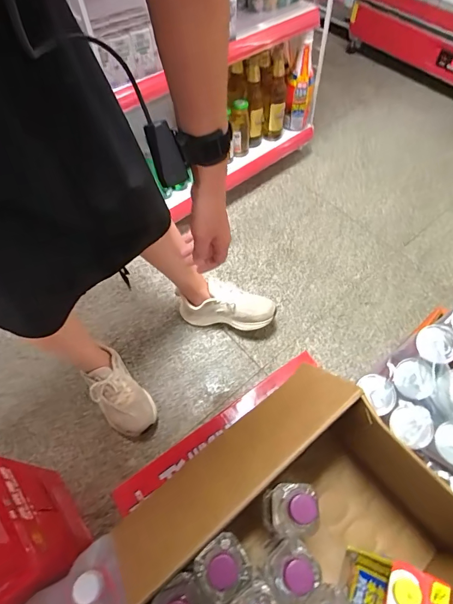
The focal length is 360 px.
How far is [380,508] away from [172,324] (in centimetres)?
64.9

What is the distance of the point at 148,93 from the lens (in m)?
1.018

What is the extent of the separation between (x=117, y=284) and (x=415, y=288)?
2.858 ft

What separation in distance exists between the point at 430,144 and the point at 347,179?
45.3 centimetres

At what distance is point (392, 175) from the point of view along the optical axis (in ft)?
4.252

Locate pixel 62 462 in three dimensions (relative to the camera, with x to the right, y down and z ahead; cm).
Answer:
(-36.7, 36.2, 81.1)

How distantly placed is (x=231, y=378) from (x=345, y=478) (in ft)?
1.279

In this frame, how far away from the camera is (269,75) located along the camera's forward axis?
1.077m

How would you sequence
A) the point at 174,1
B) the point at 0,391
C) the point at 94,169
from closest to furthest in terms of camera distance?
1. the point at 174,1
2. the point at 94,169
3. the point at 0,391

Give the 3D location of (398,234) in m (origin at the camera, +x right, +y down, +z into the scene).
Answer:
(0.564, -0.221, 1.147)

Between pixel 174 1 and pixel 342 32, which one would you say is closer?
pixel 174 1

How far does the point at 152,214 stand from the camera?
0.665m

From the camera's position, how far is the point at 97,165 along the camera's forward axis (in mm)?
527

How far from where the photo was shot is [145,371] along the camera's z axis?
916 mm

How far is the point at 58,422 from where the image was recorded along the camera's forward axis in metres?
0.854

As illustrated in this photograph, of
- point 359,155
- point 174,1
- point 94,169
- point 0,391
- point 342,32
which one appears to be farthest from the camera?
point 342,32

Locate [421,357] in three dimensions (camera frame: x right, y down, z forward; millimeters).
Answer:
(264, 76, 468)

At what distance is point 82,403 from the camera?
0.873 metres

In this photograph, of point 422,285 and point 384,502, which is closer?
point 384,502

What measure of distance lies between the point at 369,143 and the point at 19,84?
1347 mm

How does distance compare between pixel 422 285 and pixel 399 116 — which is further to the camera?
pixel 399 116

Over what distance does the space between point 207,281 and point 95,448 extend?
18.43 inches

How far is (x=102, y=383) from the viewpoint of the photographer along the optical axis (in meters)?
0.801
